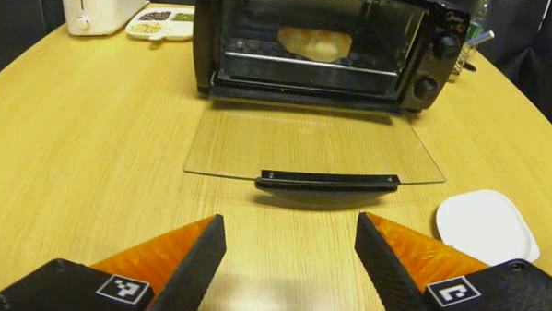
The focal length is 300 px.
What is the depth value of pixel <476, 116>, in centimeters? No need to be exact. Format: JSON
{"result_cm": 43}
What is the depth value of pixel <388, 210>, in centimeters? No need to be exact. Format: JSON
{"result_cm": 29}
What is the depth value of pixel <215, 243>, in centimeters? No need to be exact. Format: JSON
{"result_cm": 14}
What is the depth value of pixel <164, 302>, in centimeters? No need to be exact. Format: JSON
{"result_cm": 8}
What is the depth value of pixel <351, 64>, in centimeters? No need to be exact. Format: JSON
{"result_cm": 36}
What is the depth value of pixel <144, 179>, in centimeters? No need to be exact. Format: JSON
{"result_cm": 28}
